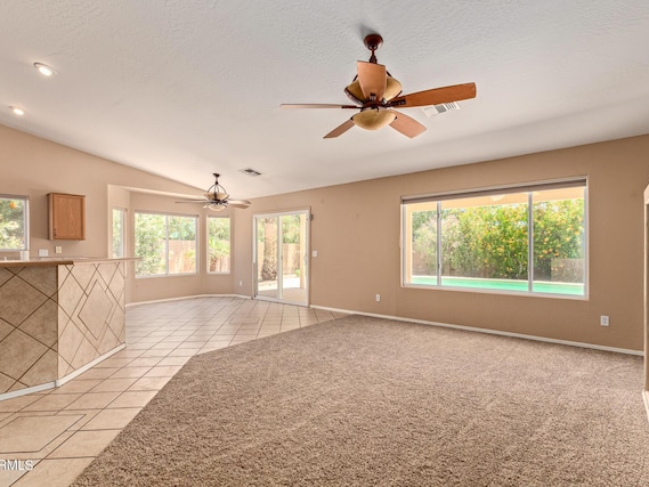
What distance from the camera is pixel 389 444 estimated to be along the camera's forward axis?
2002 millimetres

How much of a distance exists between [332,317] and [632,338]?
13.2 ft

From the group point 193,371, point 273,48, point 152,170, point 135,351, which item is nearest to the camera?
point 273,48

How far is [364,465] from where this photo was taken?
1799mm

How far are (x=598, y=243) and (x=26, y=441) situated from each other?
5.81 metres

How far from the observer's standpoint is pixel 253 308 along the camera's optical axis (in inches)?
265

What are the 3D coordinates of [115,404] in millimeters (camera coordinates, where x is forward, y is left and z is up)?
(2505, 1687, -1299)

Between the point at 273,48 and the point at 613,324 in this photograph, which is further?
the point at 613,324

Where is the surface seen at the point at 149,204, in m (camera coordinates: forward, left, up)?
(7.34, 4.13, 0.91)

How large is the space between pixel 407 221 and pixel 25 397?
530 cm

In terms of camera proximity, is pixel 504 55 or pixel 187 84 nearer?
pixel 504 55

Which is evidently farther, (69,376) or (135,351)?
(135,351)

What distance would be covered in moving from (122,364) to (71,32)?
3.19 m

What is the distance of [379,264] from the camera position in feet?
19.1

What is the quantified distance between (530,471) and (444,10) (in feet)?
9.35

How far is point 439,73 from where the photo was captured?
9.10ft

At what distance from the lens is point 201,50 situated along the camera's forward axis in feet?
8.78

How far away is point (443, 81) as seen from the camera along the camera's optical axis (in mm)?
2899

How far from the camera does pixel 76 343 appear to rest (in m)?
3.06

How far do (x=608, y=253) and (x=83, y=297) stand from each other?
5.98 metres

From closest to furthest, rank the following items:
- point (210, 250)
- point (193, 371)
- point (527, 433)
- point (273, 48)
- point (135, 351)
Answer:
point (527, 433) < point (273, 48) < point (193, 371) < point (135, 351) < point (210, 250)

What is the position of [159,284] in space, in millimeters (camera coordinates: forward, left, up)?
(7433, 3956, -985)

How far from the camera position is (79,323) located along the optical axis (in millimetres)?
3110
